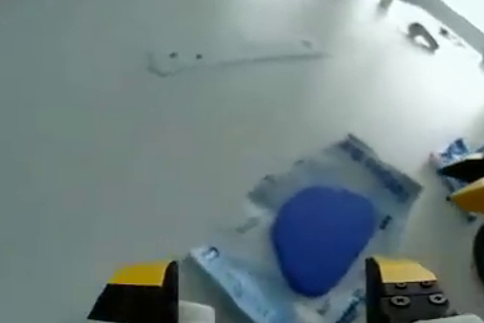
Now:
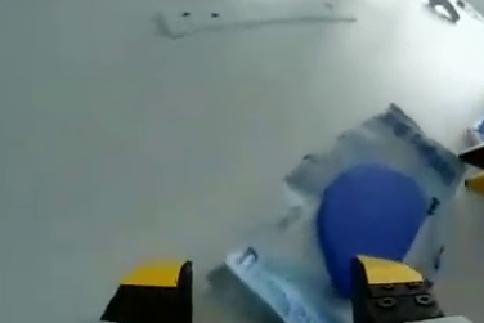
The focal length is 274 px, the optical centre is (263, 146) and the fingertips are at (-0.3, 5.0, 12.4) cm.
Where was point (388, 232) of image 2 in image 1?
[337, 243]
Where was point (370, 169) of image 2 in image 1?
[323, 189]
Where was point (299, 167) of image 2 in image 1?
[259, 186]
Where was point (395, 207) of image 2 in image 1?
[346, 222]
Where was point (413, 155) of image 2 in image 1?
[370, 177]
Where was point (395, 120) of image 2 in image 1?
[352, 147]
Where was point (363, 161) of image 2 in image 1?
[318, 182]
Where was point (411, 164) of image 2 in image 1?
[367, 185]
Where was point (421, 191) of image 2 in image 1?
[374, 208]
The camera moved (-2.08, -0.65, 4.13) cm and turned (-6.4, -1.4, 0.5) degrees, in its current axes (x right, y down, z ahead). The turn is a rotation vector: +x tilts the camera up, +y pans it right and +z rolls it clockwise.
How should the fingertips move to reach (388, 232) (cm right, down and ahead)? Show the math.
Same point in image 1: (337, 243)
Lens distortion: too large to triangulate
Depth ≈ 16.8 cm
Right of the camera ≈ 8.6 cm
Down from the camera ≈ 5.9 cm
From the fingertips = (right, down, depth) - fingertips = (8.6, 5.9, 16.8) - (-0.3, 5.0, 12.4) = (8.9, 0.9, 4.4) cm
If I closed now, would that point be between the fingertips? no
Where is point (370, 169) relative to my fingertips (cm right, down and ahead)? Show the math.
Same point in image 1: (323, 189)
Lens distortion: too large to triangulate
Depth ≈ 19.5 cm
Right of the camera ≈ 8.0 cm
Down from the camera ≈ 1.7 cm
From the fingertips = (right, down, depth) - fingertips = (8.0, 1.7, 19.5) - (-0.3, 5.0, 12.4) = (8.3, -3.3, 7.1) cm
If I closed now, would that point be between the fingertips? no
